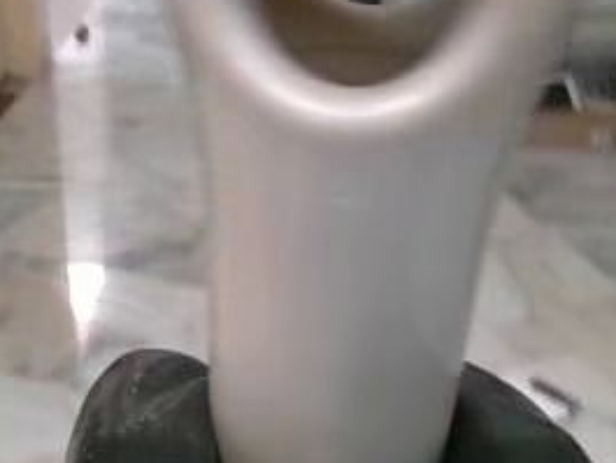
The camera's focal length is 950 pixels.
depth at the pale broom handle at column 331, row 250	6 centimeters
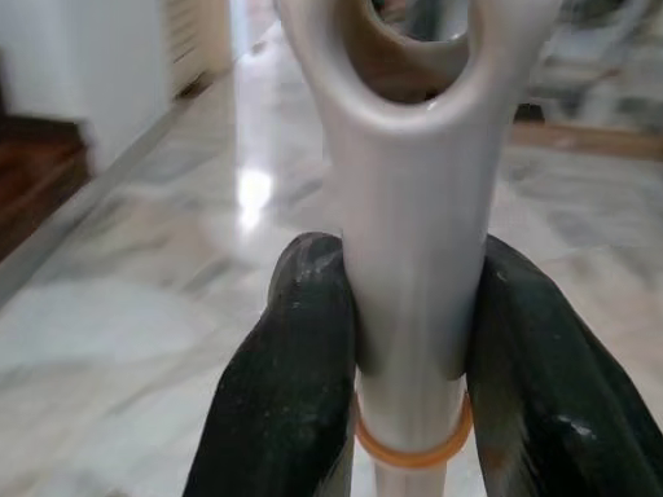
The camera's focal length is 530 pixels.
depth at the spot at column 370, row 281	8 centimeters
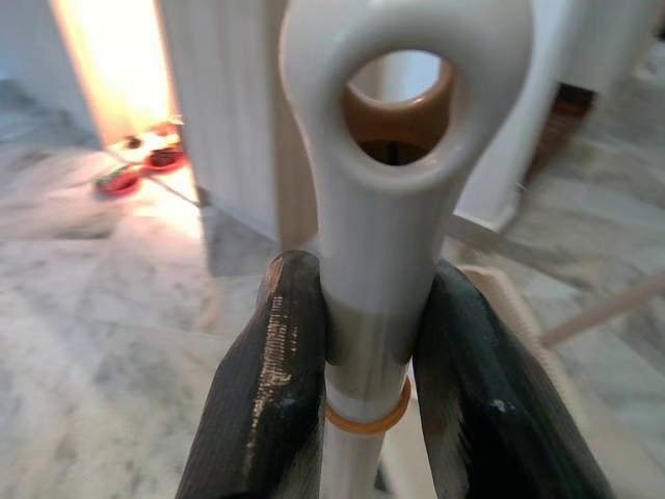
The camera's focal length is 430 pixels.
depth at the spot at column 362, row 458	12 centimeters
